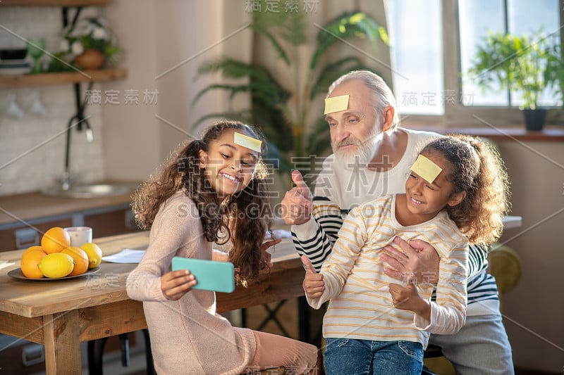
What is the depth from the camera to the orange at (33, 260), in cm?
220.9
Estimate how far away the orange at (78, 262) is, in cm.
224.8
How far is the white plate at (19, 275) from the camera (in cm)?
225.6
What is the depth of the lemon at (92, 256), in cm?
232.6
